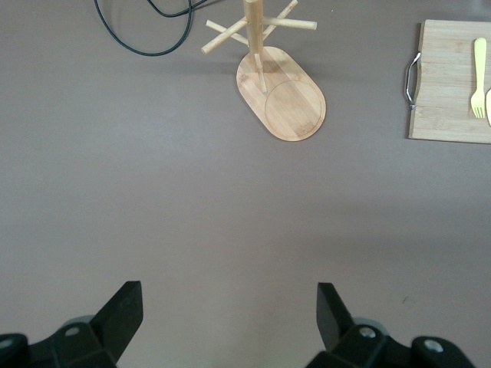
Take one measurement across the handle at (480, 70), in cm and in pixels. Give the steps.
True size ≈ 10.3 cm
Edge pixels: (480, 37), (480, 90)
Apparent size = 90 − 37 = 53 px
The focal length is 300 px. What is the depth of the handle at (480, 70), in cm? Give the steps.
Distance from the camera = focal length × true size / apparent size = 300 × 10.3 / 53 = 58.3 cm
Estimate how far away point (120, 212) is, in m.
0.679
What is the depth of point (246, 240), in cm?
67.1
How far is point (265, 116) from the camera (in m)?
0.639
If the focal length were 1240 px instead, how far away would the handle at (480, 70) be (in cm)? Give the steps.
Distance from the camera = focal length × true size / apparent size = 1240 × 10.3 / 53 = 241.0 cm
